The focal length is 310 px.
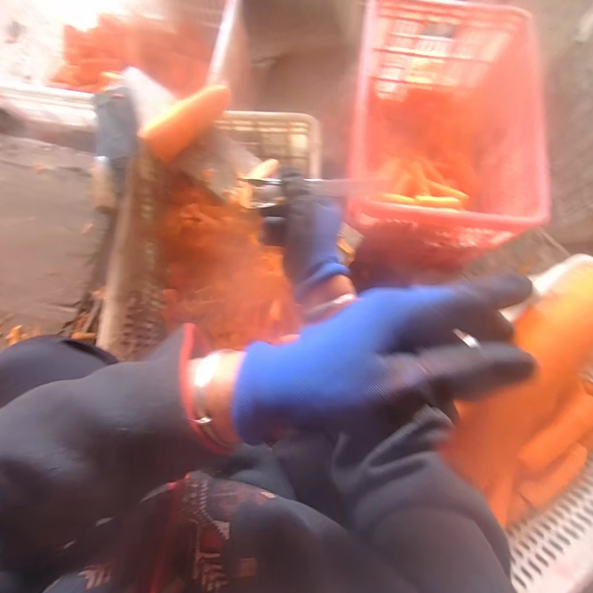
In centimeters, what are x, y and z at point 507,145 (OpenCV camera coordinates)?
(45.6, -32.6, 66.3)

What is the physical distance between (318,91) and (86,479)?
1076 mm

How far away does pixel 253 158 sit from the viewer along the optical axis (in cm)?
55.9

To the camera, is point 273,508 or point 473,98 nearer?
point 273,508

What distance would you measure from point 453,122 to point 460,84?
10.1 centimetres

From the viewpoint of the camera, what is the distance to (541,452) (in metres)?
0.563

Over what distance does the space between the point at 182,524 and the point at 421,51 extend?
1011mm

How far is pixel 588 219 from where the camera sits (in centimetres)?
77.8

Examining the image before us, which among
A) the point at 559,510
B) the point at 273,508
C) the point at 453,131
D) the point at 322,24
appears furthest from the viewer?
the point at 322,24

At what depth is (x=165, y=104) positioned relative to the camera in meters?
0.620

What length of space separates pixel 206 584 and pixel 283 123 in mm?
670

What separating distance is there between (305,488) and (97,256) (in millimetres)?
507

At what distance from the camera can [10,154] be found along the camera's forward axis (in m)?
0.596

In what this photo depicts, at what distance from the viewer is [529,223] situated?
0.550 meters

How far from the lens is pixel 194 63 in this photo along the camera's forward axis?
769mm

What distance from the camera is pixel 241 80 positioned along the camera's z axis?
2.509 ft

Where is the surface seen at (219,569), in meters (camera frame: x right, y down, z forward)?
(-0.048, 0.171, 0.199)

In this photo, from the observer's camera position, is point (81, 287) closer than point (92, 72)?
Yes

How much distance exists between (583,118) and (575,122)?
23 mm

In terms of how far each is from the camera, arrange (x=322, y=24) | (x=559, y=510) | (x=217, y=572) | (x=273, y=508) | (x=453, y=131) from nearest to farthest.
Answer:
(x=217, y=572), (x=273, y=508), (x=559, y=510), (x=453, y=131), (x=322, y=24)

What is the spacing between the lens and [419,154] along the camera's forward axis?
0.828 meters

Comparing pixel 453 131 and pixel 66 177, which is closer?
pixel 66 177

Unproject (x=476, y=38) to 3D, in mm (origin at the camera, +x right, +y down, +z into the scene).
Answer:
(424, -607, 724)
